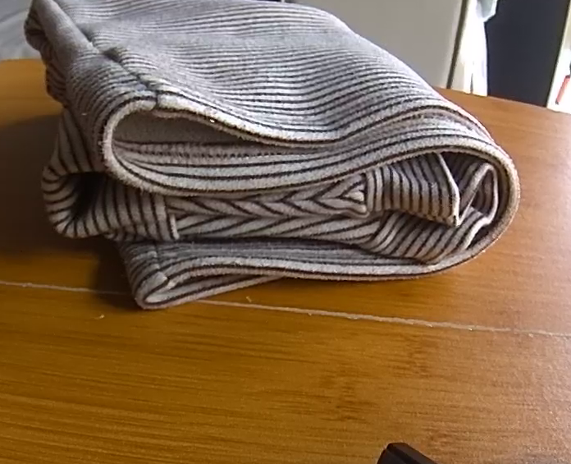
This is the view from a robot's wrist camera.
sensor-to-wooden table at <95, 401> distance: 6 in.
nearer to lens (point <448, 190> / point <233, 374>): Point <233, 374>.
depth to point <526, 80>: 51 in.
Euclidean the wooden table at <95, 401>–the folded striped garment at <259, 147>: 4 in.
the folded striped garment at <259, 147> z distance from camera: 8 in.
distance from camera to point <135, 11>: 11 in.
point <375, 171> camera depth: 8 in.
estimated depth of point <267, 409>: 7 in.
